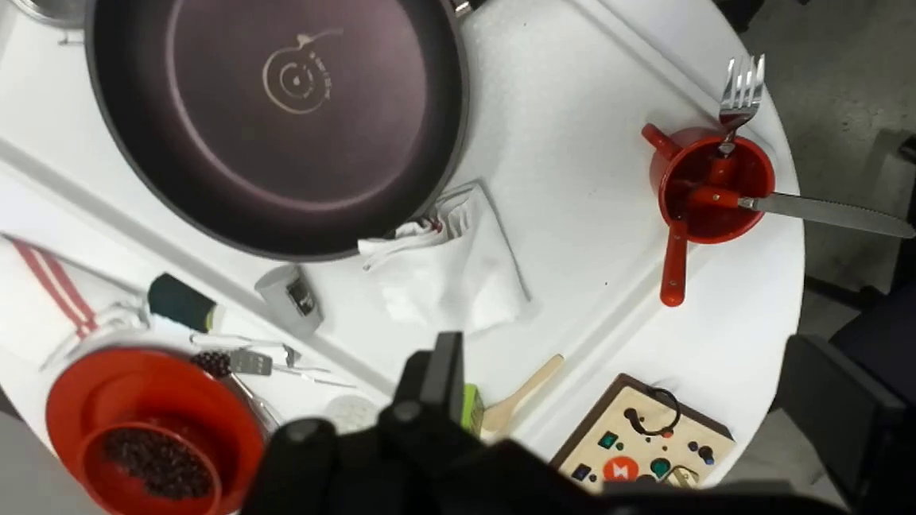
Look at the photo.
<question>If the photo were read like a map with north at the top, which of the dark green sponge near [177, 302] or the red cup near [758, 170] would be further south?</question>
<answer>The dark green sponge.</answer>
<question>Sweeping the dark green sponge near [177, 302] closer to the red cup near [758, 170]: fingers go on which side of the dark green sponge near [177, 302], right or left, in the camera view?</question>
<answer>Left.</answer>
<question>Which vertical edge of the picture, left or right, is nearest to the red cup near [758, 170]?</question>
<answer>Right.</answer>
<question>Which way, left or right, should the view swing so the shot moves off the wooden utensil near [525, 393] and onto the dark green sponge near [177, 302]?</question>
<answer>Left.</answer>
